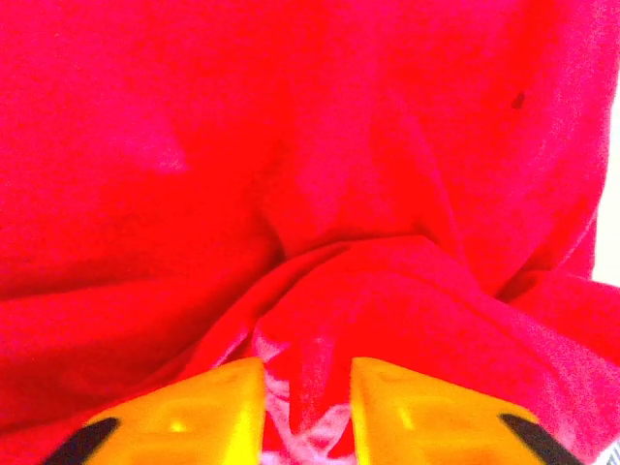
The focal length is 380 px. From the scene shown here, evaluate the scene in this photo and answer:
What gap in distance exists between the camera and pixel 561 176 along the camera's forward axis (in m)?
0.148

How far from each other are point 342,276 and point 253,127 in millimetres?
49

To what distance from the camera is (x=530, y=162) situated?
0.130 meters

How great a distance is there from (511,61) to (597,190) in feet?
0.259

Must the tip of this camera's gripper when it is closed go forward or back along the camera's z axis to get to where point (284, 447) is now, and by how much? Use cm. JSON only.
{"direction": "forward", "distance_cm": 2.1}

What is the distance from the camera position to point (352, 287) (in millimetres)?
110

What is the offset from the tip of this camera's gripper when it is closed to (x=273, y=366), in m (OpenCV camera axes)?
(-0.009, 0.001, 0.010)

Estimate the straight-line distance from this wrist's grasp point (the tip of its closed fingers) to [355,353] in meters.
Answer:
0.018

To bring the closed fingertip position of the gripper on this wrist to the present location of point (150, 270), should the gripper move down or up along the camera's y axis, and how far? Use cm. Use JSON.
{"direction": "up", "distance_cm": 2.5}

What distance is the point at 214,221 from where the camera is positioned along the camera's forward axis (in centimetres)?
11.1

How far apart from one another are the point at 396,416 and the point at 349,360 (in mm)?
40

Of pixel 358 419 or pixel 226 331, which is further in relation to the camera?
pixel 226 331

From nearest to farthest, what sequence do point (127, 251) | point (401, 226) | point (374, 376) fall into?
point (374, 376) → point (127, 251) → point (401, 226)

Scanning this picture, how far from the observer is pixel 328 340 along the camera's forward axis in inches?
4.04

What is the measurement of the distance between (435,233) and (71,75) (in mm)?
112

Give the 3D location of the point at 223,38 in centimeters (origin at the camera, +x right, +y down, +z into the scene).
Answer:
(-1.9, -4.7, 9.1)

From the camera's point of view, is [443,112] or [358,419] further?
[443,112]

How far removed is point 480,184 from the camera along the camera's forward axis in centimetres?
13.0

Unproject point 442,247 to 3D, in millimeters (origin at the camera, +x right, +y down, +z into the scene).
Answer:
(47, 5, 130)

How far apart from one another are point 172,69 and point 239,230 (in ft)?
0.152

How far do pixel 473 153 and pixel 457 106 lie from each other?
0.017 metres

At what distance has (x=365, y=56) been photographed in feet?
0.320

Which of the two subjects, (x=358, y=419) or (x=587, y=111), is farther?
(x=587, y=111)

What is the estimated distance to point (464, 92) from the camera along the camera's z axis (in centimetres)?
11.7

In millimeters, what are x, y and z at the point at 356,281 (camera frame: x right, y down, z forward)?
(15, 14, 111)

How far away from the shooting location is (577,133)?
0.456ft

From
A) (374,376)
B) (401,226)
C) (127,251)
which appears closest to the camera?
(374,376)
